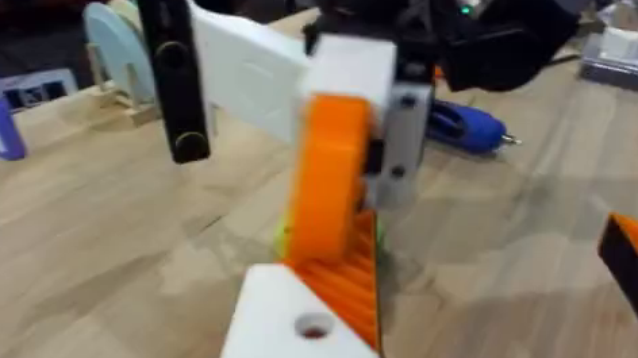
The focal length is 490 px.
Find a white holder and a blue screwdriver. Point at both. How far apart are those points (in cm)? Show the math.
White holder: pixel (122, 95), depth ≈ 59.5 cm
Blue screwdriver: pixel (469, 126), depth ≈ 54.9 cm
Difference in the image plane ≈ 41.4 cm
Depth difference = 59.5 − 54.9 = 4.6 cm
Total distance = √(difference in the image plane² + depth difference²) = √(41.4² + 4.6²) = 41.7 cm
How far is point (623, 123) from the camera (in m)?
0.673
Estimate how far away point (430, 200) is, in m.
0.490
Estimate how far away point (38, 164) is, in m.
0.490
